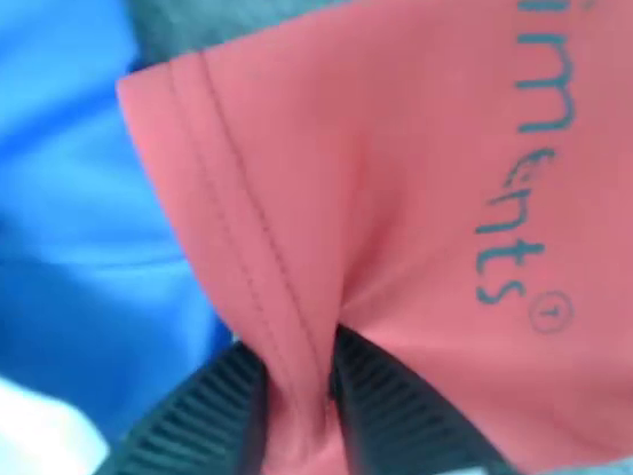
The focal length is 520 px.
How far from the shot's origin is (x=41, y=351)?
0.143 meters

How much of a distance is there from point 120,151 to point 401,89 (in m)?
0.065

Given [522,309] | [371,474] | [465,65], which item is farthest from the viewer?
[522,309]

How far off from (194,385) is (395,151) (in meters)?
0.064

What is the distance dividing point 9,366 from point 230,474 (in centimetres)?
9.3

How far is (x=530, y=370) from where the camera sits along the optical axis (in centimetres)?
13.9

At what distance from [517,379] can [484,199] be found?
5.5cm

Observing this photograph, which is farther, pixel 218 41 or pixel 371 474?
pixel 218 41

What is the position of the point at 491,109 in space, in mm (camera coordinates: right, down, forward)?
(37, -27, 110)

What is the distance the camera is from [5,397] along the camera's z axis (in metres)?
0.118

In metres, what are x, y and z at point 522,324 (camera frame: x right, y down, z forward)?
(0.054, 0.023, 0.133)

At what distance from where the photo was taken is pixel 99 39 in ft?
0.338

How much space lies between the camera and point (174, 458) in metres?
0.084

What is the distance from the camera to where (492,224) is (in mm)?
121

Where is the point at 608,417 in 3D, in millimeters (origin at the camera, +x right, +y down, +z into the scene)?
(85, 53, 148)

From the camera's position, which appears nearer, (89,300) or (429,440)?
(429,440)

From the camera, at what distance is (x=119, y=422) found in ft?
0.469

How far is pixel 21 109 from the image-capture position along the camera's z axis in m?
0.110

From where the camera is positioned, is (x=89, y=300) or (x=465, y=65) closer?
(x=465, y=65)

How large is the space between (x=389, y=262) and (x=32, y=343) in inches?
3.89

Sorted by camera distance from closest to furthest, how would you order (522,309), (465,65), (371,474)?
1. (371,474)
2. (465,65)
3. (522,309)

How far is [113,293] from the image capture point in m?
0.139

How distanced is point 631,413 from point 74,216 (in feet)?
0.532
